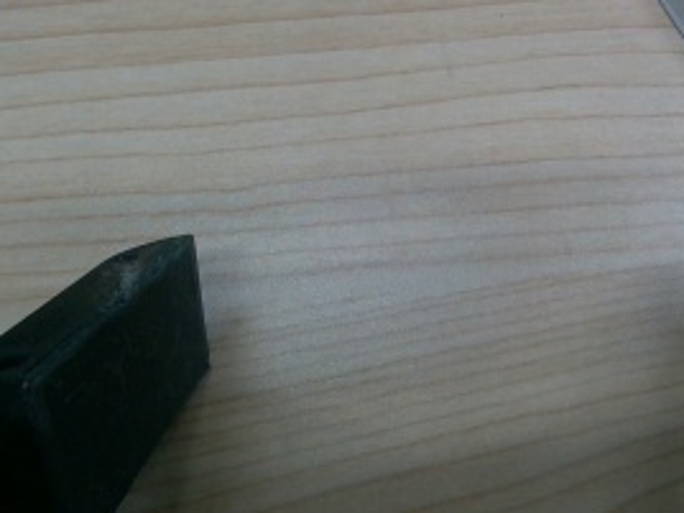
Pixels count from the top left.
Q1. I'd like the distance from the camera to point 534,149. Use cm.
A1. About 11.0 centimetres.

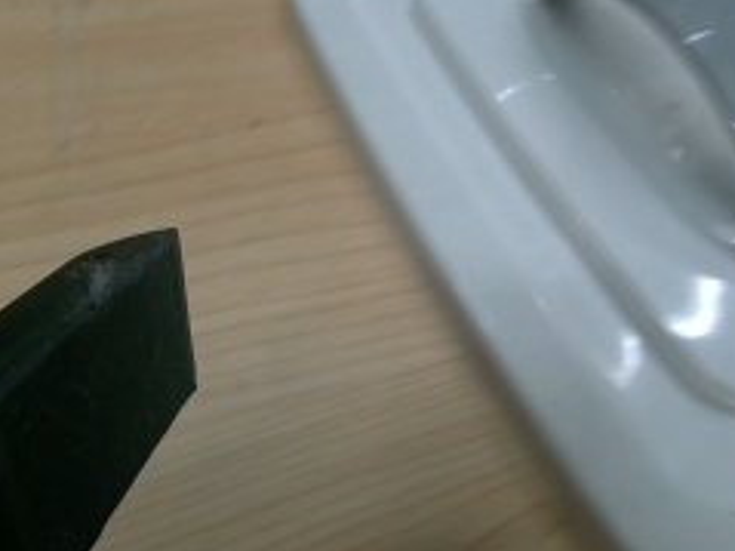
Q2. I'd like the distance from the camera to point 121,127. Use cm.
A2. About 20.0 centimetres.

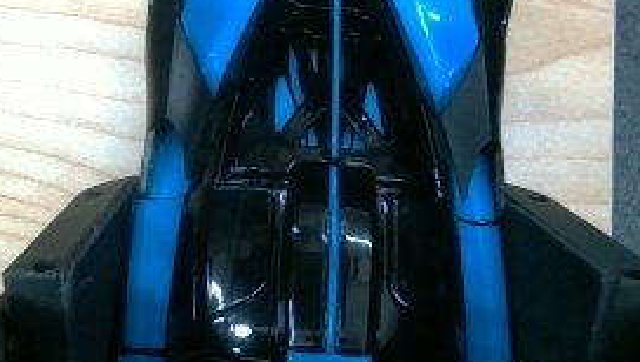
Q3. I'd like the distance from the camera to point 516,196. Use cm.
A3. About 8.7 centimetres.

